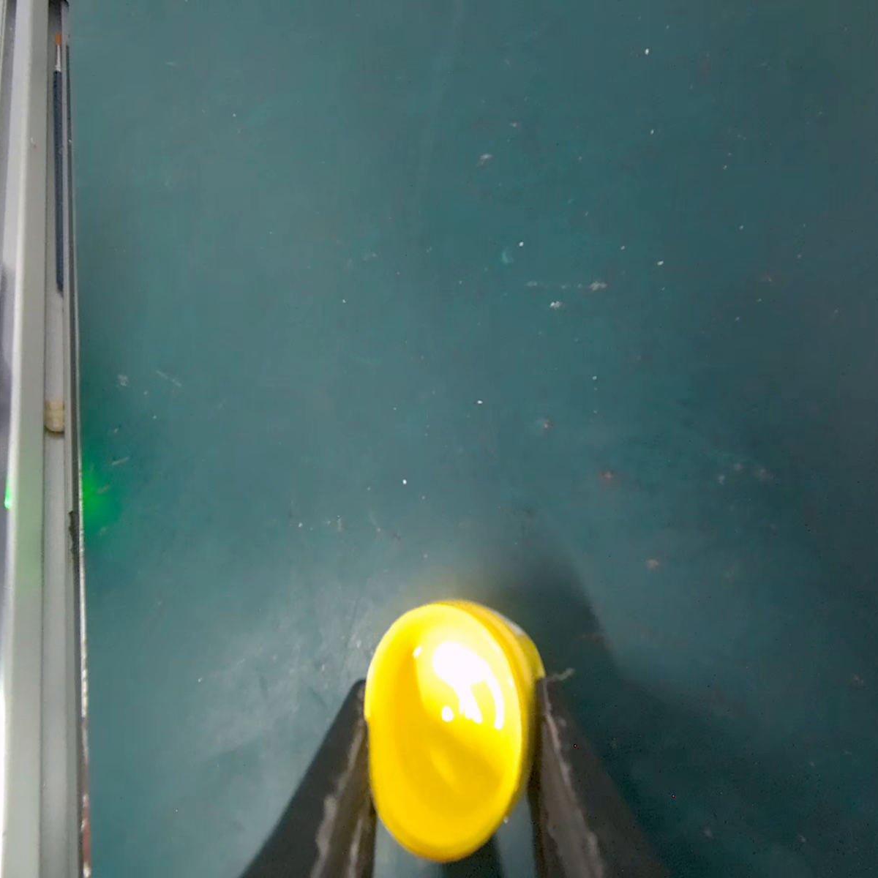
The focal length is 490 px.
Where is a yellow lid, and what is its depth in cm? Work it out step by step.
Position in the image: (456, 666)
Endpoints: (367, 720), (533, 741)
Span in pixels = √((533 - 367)² + (741 - 720)²) = 167 px
Actual span ≈ 2.7 cm
Distance from the camera = focal length × actual span / span in pixels = 490 × 2.7 / 167 = 7.9 cm
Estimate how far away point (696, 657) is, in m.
0.101
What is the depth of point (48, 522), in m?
0.158
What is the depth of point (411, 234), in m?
0.156
